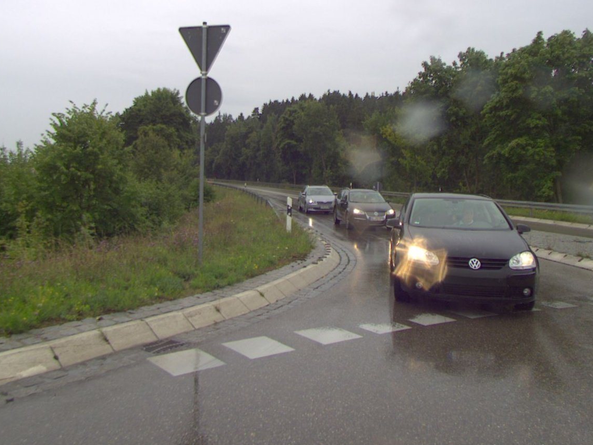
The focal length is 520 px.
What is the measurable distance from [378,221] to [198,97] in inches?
465

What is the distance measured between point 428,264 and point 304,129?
66.4 metres

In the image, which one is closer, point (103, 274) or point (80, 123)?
point (103, 274)

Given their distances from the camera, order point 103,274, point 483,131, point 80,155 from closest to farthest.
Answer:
point 103,274, point 80,155, point 483,131

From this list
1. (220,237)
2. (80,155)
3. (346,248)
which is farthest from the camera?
(80,155)

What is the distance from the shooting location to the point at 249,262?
864 centimetres

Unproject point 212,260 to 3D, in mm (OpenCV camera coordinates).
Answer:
(-1342, 568, 8153)

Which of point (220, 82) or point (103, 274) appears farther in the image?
point (220, 82)

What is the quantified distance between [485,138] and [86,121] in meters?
35.0

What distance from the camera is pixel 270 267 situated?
27.8 ft

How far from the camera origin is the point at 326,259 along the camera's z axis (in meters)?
9.88

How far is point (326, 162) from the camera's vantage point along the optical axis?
2856 inches

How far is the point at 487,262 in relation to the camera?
6314 millimetres

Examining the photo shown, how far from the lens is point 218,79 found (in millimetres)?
7835

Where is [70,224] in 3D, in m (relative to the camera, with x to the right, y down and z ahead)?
(-8.49, 0.09, 18.92)

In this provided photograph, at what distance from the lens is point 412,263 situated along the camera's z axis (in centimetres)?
672

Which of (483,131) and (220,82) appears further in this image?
(483,131)

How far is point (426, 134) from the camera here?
2038 inches

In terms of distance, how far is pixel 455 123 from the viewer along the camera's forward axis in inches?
1849

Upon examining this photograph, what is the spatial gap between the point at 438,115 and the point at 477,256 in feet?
124

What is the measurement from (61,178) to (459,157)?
111 feet

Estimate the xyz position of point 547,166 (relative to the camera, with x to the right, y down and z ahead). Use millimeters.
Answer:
(16296, -3537, 34800)

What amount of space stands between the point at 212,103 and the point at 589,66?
40178 millimetres
